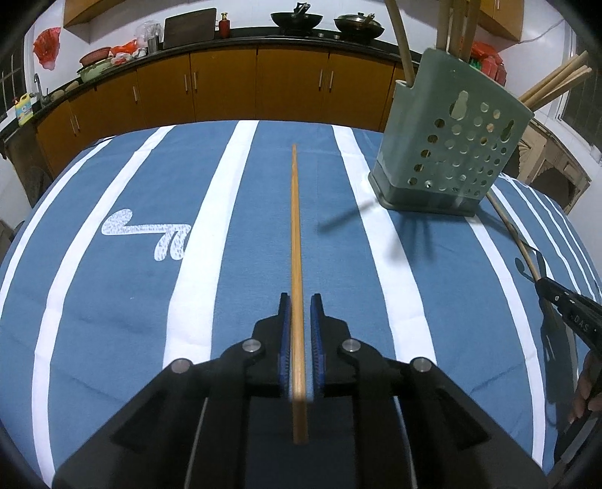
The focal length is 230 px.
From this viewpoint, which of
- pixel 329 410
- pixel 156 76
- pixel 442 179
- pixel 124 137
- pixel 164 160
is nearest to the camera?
pixel 329 410

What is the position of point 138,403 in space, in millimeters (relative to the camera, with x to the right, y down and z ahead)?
(-49, 47, 44)

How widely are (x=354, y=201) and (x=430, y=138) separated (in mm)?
88

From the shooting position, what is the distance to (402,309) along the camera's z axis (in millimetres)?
136

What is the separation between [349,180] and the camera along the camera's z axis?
21.9cm

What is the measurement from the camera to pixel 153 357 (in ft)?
0.33

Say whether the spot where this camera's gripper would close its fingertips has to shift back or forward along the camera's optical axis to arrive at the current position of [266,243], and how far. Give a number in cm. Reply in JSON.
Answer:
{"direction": "forward", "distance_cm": 2.9}

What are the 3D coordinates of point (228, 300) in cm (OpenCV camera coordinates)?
(-4.3, 3.3, 13.0)

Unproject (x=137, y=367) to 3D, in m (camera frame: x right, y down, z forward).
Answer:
(-0.093, 0.070, 0.094)

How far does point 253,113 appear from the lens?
1.20 metres

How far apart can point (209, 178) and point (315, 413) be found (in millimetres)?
208

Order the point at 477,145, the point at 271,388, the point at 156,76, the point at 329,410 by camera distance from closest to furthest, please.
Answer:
the point at 271,388 → the point at 329,410 → the point at 477,145 → the point at 156,76

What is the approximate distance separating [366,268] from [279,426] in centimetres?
11.3

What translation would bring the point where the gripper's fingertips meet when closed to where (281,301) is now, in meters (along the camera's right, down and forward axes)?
(-0.009, -0.007, -0.018)

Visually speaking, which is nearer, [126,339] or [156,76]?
[126,339]

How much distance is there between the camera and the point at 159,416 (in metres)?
0.04

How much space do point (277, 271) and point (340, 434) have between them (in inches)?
4.13

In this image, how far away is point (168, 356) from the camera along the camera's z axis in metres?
0.10

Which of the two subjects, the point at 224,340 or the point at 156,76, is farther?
the point at 156,76

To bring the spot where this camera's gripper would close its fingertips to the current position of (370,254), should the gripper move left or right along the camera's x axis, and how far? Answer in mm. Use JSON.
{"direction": "right", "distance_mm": 51}

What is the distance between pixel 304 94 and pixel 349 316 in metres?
1.33

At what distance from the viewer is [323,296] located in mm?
138

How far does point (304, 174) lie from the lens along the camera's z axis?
8.56 inches

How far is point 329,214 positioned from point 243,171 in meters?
0.10

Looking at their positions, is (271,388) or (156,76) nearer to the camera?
(271,388)

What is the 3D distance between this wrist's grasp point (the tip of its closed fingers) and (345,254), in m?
0.05

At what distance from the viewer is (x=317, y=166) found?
229 mm
